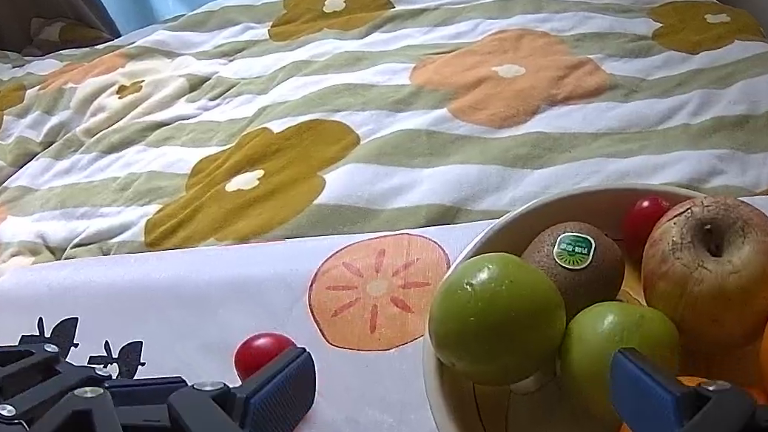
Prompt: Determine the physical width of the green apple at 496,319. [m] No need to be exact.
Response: ~0.05 m

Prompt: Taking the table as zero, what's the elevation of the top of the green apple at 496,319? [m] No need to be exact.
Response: ~0.06 m

